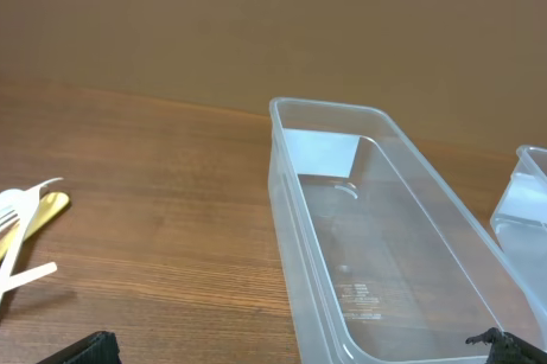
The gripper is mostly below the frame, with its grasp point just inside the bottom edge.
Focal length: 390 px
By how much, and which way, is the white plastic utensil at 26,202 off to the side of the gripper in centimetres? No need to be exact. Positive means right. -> -24
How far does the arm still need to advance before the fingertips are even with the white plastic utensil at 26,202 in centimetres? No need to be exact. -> 23
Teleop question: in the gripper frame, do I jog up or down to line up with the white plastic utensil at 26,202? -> down
